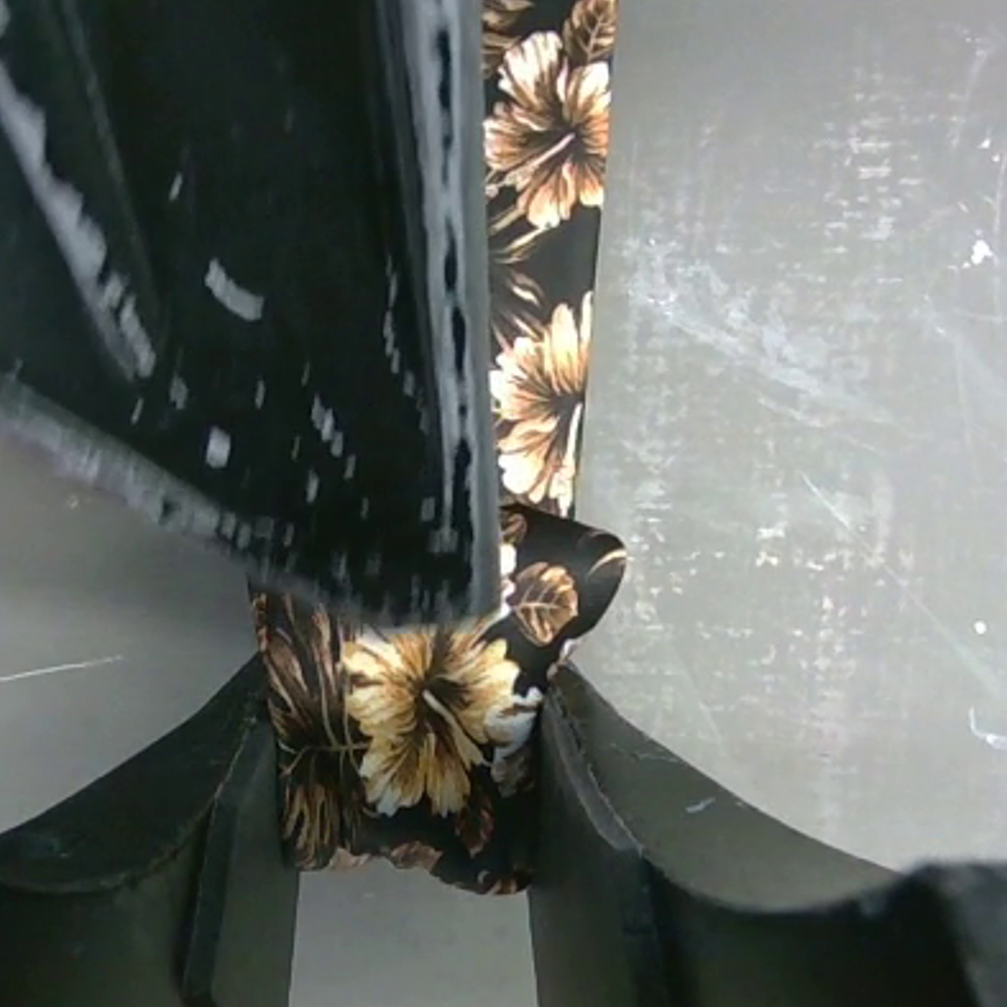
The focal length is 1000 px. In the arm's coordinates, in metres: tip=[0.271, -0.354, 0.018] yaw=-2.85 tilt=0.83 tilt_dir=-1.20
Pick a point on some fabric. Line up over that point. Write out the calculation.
Fabric: at (402, 724)
Spot straight below the gripper: (413, 661)
Error right in the picture ≈ 0.003 m
Error up in the picture ≈ 0.000 m
Picture right, in the arm's axes = (cos(yaw), sin(yaw)) = (cos(-2.85), sin(-2.85)) = (-0.958, -0.287)
Picture up, in the arm's axes = (-sin(yaw), cos(yaw)) = (0.287, -0.958)
Move = error right × picture right + error up × picture up = 0.003 × (-0.958, -0.287) + 0.000 × (0.287, -0.958) = (-0.003, -0.001) m
Goal = tip + move = (0.271, -0.354) + (-0.003, -0.001) = (0.268, -0.355) m
Length of the move = √((-0.003)² + (-0.001)²) = 0.003 m
Already lined up (within 0.02 m)? 0.003 < 0.02, so yes
